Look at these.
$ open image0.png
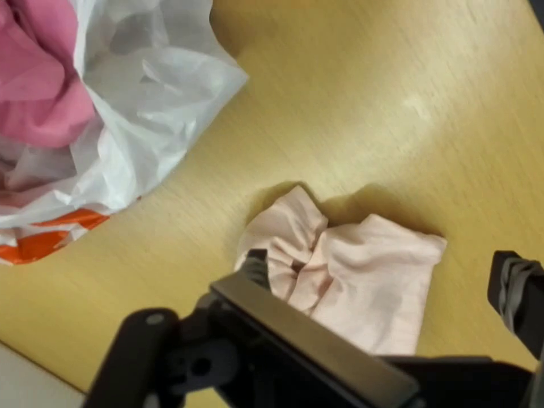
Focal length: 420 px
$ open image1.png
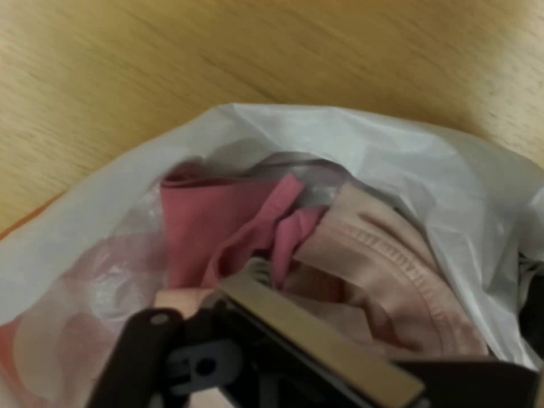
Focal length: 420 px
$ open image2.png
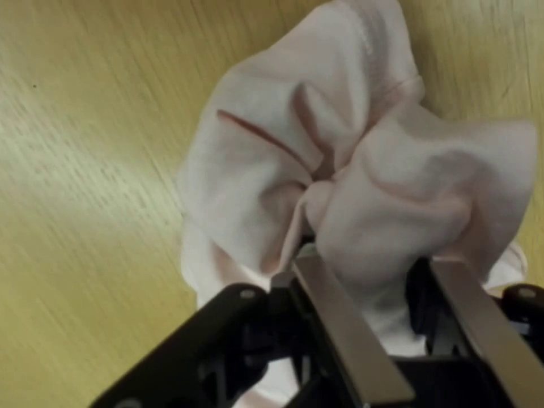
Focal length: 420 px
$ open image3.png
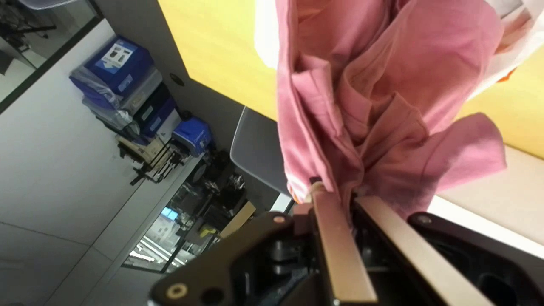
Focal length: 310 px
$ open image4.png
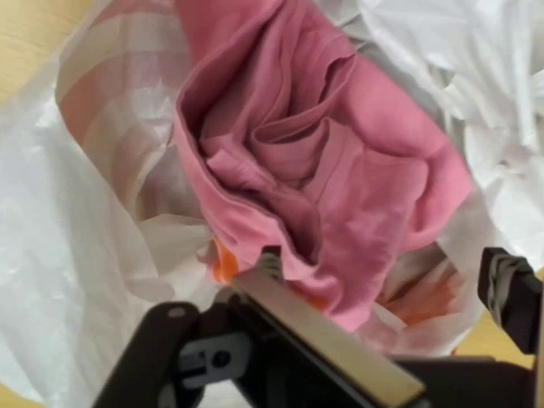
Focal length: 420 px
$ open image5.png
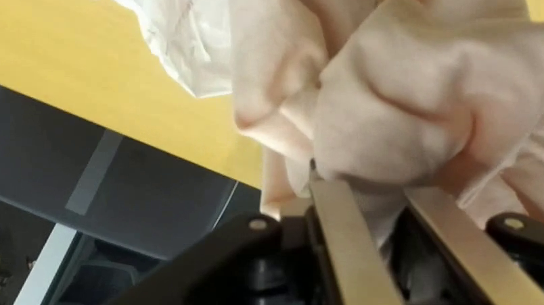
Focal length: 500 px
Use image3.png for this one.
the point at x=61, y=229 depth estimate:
450cm
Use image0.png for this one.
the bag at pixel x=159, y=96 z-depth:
26cm
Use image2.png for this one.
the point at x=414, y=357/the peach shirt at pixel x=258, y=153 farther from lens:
the peach shirt at pixel x=258, y=153
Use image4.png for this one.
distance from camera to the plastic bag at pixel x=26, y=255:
19cm
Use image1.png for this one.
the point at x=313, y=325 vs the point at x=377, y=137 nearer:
the point at x=313, y=325
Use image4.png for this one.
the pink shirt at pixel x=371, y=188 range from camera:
24cm
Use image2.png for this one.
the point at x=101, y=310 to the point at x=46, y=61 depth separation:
5cm
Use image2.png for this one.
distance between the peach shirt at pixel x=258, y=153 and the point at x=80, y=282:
13cm
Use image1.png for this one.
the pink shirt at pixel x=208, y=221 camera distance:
17cm
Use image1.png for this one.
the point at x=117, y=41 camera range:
18cm
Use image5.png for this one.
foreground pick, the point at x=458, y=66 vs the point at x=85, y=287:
the point at x=458, y=66
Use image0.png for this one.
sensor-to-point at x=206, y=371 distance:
11cm
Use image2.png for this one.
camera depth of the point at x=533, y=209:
19cm
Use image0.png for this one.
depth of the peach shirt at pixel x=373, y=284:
33cm
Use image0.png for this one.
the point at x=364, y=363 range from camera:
8cm
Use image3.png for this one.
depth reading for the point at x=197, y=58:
94cm
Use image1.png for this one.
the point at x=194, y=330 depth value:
11cm
